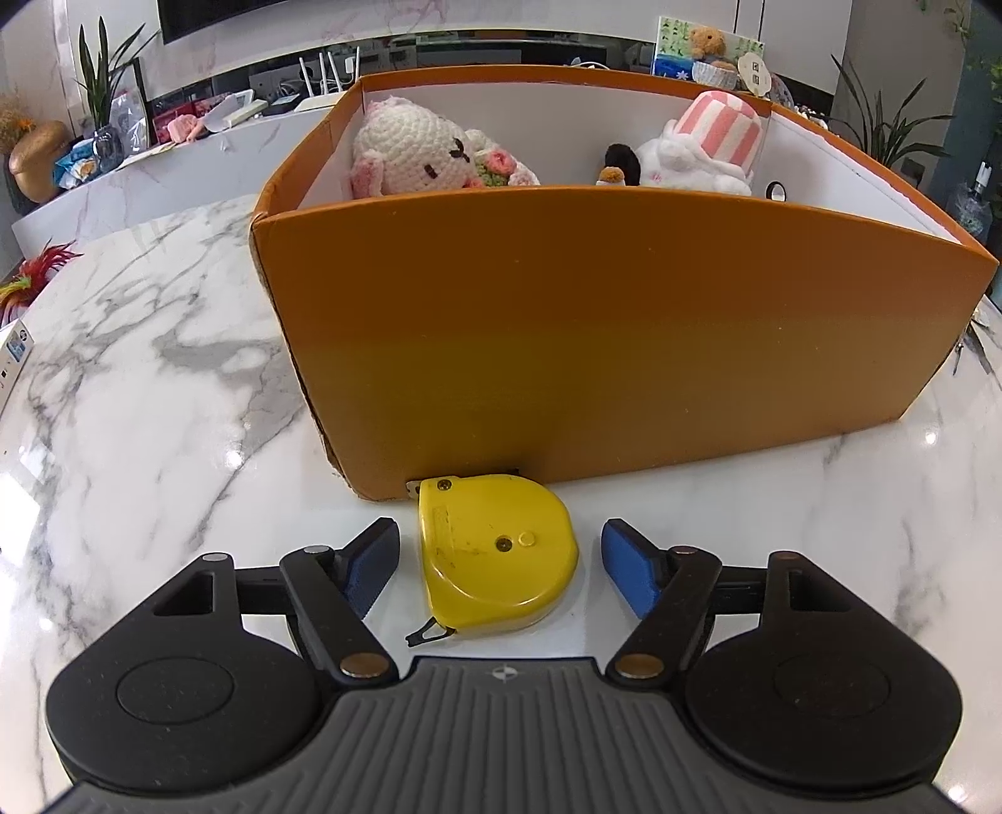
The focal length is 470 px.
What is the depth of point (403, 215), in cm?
8.2
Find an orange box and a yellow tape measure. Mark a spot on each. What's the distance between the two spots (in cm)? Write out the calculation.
Orange box: at (602, 325), depth ≈ 11.0 cm
Yellow tape measure: at (496, 556), depth ≈ 12.4 cm
Offset across the image ≈ 6.5 cm
Depth offset = 12.4 - 11.0 = 1.4 cm
Distance = sqrt(offset across the image^2 + depth offset^2) = sqrt(6.5^2 + 1.4^2) = 6.6 cm
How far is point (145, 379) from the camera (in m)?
0.204
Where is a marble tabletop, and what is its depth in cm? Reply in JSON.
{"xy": [144, 400], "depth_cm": 19.4}
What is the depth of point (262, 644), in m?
0.061
